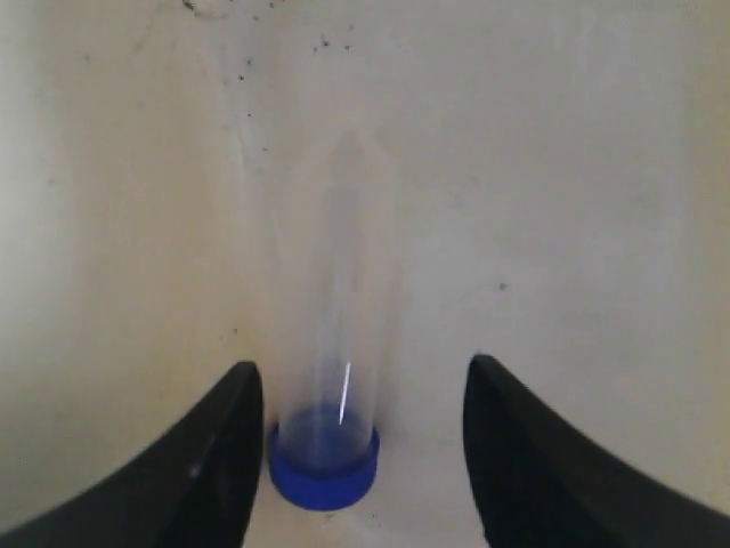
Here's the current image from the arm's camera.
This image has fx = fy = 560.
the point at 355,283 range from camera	0.169 meters
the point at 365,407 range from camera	0.183 meters
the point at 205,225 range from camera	0.171 meters
